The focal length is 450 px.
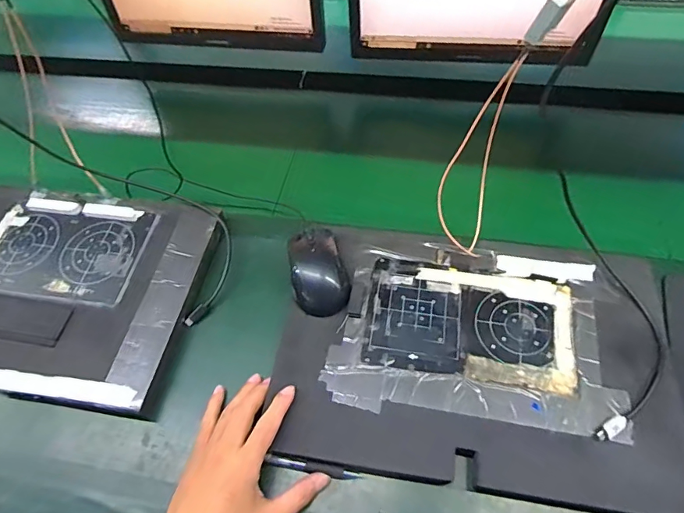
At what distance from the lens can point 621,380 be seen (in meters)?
0.430

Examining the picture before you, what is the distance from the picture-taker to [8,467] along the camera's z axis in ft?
1.424

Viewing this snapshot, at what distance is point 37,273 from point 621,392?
63.5 cm

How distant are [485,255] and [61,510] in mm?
494

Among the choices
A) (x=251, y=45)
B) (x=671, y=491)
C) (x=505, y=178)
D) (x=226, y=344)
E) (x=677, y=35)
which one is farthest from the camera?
(x=677, y=35)

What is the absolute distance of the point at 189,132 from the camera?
0.940 meters

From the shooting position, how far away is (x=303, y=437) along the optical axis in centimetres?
42.2

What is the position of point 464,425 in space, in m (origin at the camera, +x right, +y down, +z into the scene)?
(0.114, 0.158, 0.418)

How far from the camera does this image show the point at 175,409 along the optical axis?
18.39 inches

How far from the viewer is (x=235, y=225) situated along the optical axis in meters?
0.565

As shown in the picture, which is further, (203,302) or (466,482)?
(203,302)

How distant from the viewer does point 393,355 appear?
45.8 cm

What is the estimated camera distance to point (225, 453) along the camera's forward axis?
394 mm

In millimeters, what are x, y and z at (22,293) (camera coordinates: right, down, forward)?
(-361, 42, 505)

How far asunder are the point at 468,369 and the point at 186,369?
0.982 feet

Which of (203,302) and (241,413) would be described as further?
(203,302)

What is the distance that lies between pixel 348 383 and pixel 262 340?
127 millimetres

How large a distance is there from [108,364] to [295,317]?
199 millimetres

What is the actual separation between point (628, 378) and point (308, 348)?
312 mm

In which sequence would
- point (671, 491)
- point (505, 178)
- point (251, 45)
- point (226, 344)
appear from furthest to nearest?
point (251, 45)
point (505, 178)
point (226, 344)
point (671, 491)

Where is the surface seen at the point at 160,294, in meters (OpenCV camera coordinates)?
(-0.206, 0.043, 0.507)

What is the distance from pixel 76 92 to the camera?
2.618 ft
